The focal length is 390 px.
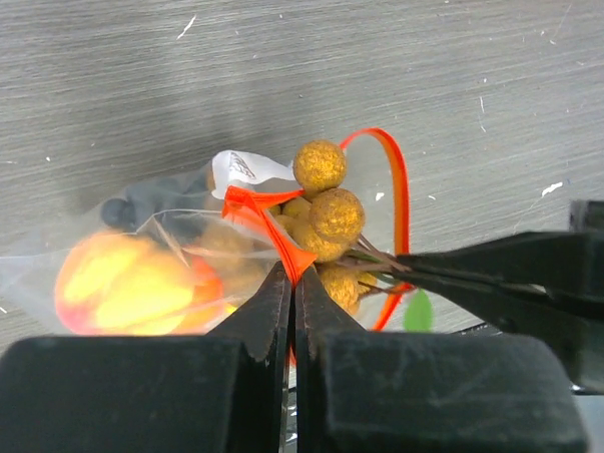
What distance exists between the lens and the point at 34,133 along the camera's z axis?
12.37 inches

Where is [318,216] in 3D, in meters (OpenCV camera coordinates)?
(0.006, -0.004, 0.156)

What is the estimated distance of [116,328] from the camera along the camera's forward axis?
215 mm

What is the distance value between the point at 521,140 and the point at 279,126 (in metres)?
0.289

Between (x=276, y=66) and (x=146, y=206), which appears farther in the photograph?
(x=276, y=66)

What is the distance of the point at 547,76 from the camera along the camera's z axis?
448 millimetres

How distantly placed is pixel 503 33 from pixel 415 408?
19.40 inches

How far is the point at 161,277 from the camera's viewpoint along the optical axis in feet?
0.736

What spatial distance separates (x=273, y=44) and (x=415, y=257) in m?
0.244

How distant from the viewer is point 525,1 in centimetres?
41.9

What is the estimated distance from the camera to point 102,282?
0.220 metres

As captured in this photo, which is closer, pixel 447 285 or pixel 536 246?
pixel 536 246

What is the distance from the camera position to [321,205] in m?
0.157

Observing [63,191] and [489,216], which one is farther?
[489,216]

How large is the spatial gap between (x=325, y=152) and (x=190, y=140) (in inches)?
8.85

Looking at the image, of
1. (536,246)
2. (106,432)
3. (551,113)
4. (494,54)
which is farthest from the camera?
(551,113)

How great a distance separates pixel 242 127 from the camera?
362mm

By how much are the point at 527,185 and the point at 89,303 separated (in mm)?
476

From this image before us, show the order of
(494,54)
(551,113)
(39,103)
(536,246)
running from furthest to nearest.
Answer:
(551,113)
(494,54)
(39,103)
(536,246)

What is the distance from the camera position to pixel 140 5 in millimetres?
317

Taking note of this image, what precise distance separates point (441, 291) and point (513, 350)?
0.566ft

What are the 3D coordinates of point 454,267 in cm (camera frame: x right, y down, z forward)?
(7.4, 2.0, 19.2)

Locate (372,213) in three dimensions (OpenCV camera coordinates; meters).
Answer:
(0.074, -0.013, 0.420)
